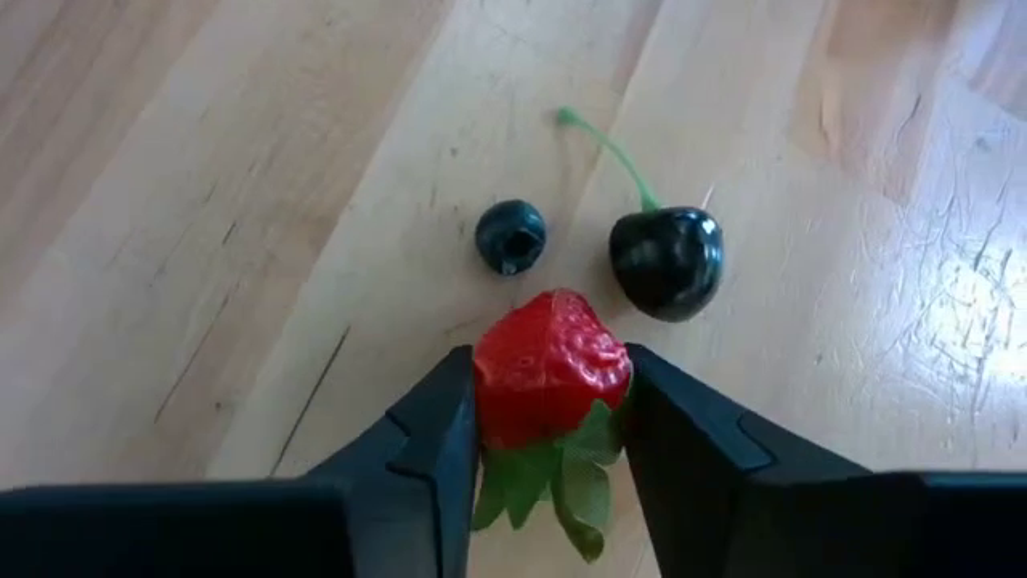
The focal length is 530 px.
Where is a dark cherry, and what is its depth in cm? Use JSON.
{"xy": [665, 240], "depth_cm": 9.7}
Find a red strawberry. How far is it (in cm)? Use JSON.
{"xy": [551, 358], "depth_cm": 8.8}
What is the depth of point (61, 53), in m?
0.095
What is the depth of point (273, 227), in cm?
9.9
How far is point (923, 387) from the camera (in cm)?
13.1
